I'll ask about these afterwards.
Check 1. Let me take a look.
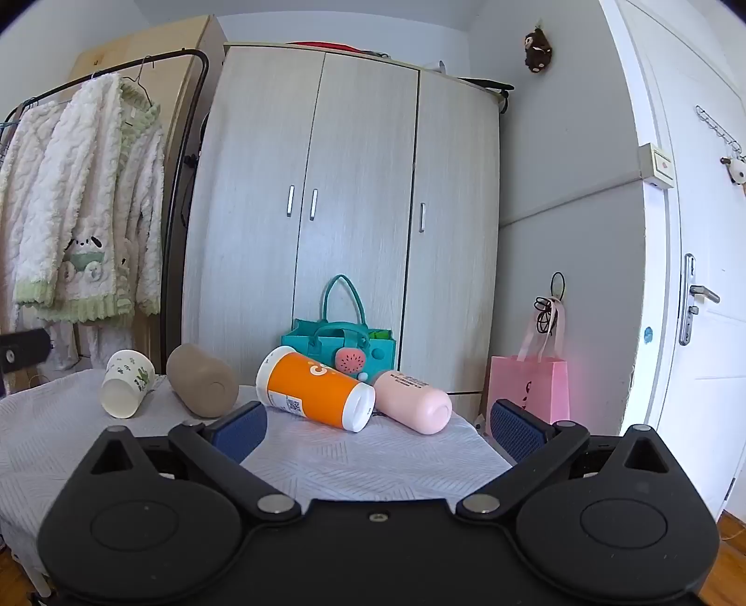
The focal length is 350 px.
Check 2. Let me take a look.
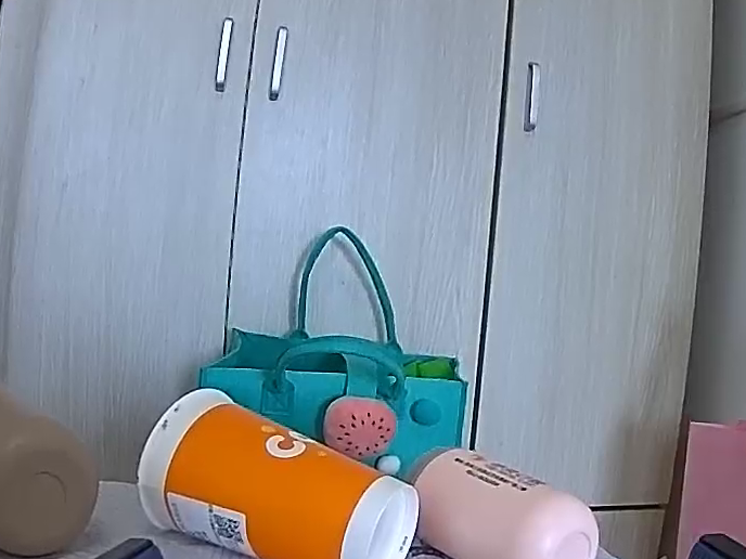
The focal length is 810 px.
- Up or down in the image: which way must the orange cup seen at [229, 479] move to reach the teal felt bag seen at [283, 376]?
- up
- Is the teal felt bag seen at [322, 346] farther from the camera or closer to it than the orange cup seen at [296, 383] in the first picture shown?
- farther
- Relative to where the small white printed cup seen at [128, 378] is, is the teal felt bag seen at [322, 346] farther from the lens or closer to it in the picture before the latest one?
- farther
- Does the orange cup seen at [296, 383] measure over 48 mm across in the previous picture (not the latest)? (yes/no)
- yes
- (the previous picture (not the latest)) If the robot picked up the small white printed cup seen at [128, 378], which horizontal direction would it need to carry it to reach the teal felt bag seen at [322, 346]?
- right
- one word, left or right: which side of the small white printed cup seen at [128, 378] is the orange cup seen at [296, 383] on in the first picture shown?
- right
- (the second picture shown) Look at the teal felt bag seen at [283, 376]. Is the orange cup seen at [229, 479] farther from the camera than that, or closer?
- closer
